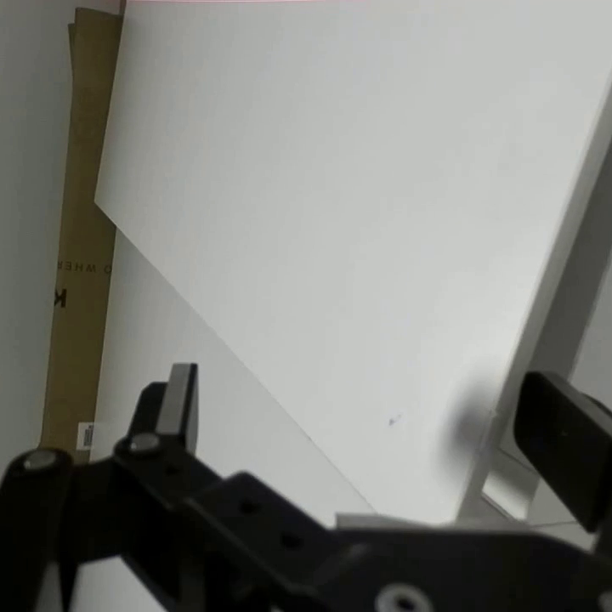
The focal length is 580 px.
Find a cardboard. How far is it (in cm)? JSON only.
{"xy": [84, 262], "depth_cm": 89.6}
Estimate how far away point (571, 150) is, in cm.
14.4
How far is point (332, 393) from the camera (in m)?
0.224
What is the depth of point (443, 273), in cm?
17.9
